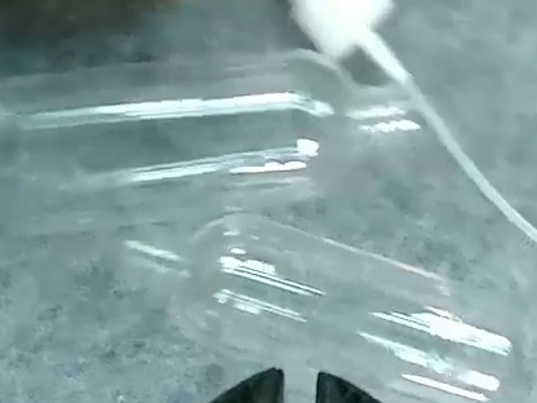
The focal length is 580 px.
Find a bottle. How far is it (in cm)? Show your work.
Location: (121, 145)
Edge pixels: (185, 63), (200, 216)
Apparent size = sqrt((200 - 185)^2 + (216 - 63)^2) = 154 px
True size ≈ 4.7 cm
Distance from the camera = focal length * true size / apparent size = 580 * 4.7 / 154 = 17.7 cm
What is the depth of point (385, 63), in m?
0.182
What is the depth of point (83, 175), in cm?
18.2
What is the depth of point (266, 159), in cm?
18.5
